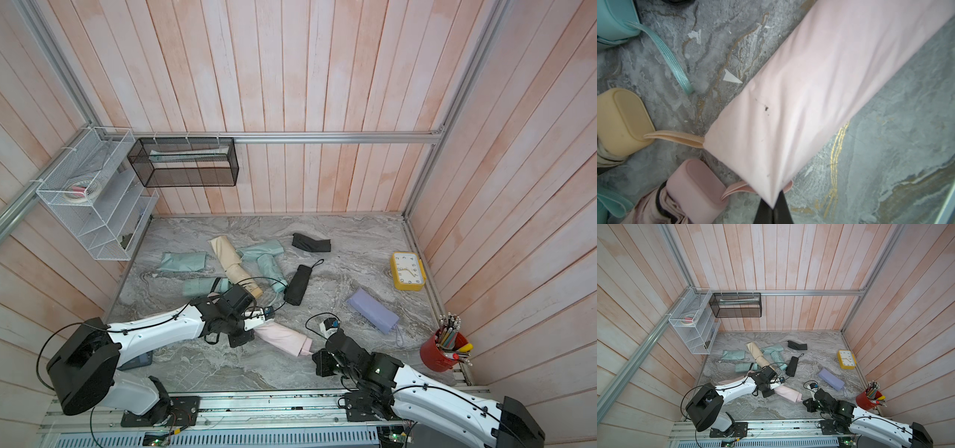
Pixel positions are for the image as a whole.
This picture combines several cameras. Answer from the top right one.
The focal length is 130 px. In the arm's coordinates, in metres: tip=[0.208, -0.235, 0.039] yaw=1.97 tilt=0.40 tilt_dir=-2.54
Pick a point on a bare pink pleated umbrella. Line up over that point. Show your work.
Bare pink pleated umbrella: at (688, 193)
Spot straight below the gripper: (775, 167)
Error right in the picture ≈ -0.068 m
Error up in the picture ≈ -0.009 m
Picture right, in the arm's axes = (cos(yaw), sin(yaw)) = (cos(1.97), sin(1.97)) = (-0.389, 0.921)
Picture up, in the arm's axes = (-sin(yaw), cos(yaw)) = (-0.921, -0.389)
Move = error right × picture right + error up × picture up = -0.068 × (-0.389, 0.921) + (-0.009) × (-0.921, -0.389) = (0.035, -0.059) m
Goal = tip + move = (0.208, -0.235) + (0.035, -0.059) = (0.243, -0.294) m
Distance to move = √(0.035² + (-0.059)²) = 0.069 m
Already lined up (within 0.02 m)? 0.069 ≥ 0.02, so no
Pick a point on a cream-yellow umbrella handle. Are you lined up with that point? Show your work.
Cream-yellow umbrella handle: at (624, 120)
Spot straight below the gripper: (775, 167)
Error right in the picture ≈ -0.122 m
Error up in the picture ≈ 0.046 m
Picture right, in the arm's axes = (cos(yaw), sin(yaw)) = (cos(1.97), sin(1.97)) = (-0.389, 0.921)
Picture up, in the arm's axes = (-sin(yaw), cos(yaw)) = (-0.921, -0.389)
Move = error right × picture right + error up × picture up = -0.122 × (-0.389, 0.921) + 0.046 × (-0.921, -0.389) = (0.005, -0.130) m
Goal = tip + move = (0.208, -0.235) + (0.005, -0.130) = (0.213, -0.365) m
Distance to move = √(0.005² + (-0.130)²) = 0.130 m
Lined up (within 0.02 m)? 0.130 ≥ 0.02, so no
